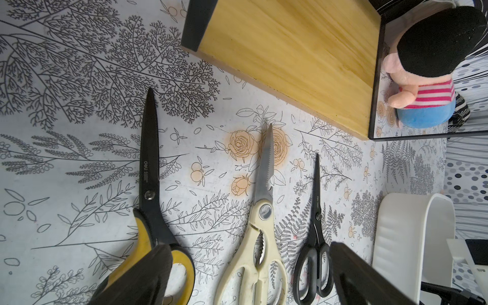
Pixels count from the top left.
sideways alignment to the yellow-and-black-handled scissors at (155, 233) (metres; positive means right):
-0.07
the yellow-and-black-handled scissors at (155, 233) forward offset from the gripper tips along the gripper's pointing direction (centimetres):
3
